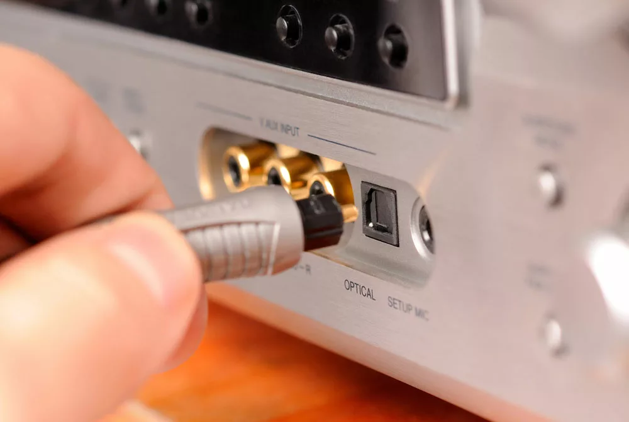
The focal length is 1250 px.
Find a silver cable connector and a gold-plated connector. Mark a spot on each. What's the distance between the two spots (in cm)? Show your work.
Silver cable connector: pixel (258, 230), depth ~ 17.8 cm
Gold-plated connector: pixel (291, 173), depth ~ 22.1 cm
Offset in the image plane ~ 1.0 cm
Depth offset = 22.1 - 17.8 = 4.3 cm
Total distance = sqrt(offset in the image plane**2 + depth offset**2) = sqrt(1.0**2 + 4.3**2) = 4.4 cm
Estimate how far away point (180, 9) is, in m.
0.235
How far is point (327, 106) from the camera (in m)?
0.204
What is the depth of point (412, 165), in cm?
18.8
